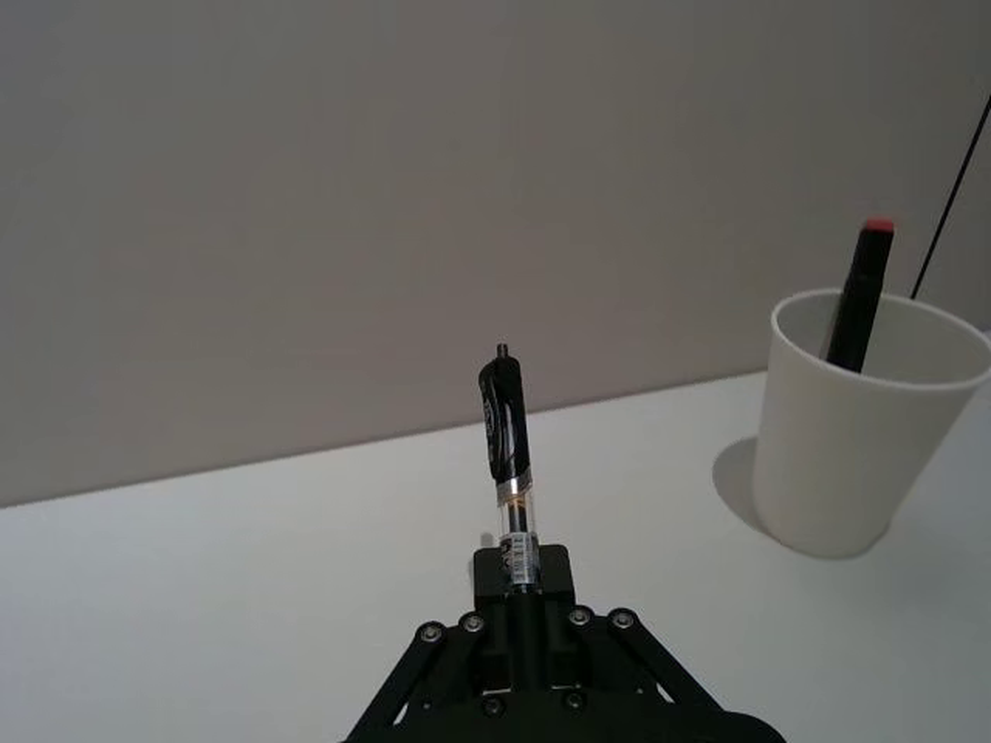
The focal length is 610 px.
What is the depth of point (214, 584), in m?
0.270
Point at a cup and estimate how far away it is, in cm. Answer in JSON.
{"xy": [847, 440], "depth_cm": 25.2}
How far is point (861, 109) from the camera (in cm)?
36.0
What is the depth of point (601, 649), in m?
0.141
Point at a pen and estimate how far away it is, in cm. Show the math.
Position in the image: (847, 339)
Opposite edges: (843, 288), (879, 297)
Size in pixels = √((879 − 843)² + (297 − 288)²) = 37 px
Physical size ≈ 1.6 cm
Distance from the camera = focal length × physical size ÷ size in pixels = 610 × 1.6 ÷ 37 = 26.4 cm
